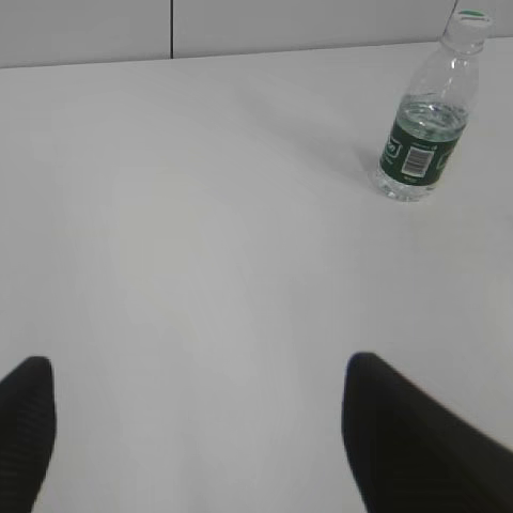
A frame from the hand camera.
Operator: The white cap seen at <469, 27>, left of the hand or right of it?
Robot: Easy: right.
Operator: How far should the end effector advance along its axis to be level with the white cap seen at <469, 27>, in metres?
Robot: About 0.355 metres.
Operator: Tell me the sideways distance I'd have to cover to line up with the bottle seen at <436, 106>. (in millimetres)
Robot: 210 millimetres right, roughly.
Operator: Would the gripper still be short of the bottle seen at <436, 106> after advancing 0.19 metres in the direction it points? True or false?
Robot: true
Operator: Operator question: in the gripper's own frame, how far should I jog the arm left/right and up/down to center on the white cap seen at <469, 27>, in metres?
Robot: Go 0.218 metres right and 0.082 metres up.
